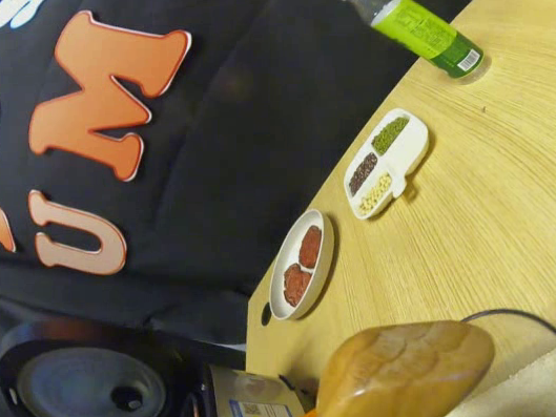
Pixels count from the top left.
Operator: How far off is the surface at (139, 109) from whoever took this picture?
Robot: 620 mm
Operator: From the camera, how far is the surface at (272, 40)?
Robot: 545 mm
Operator: What distance separates the surface at (313, 376) from the camera?
Robot: 420 mm
Operator: What's the straight distance from the surface at (247, 15) over to the surface at (362, 155)?
Robot: 365 mm
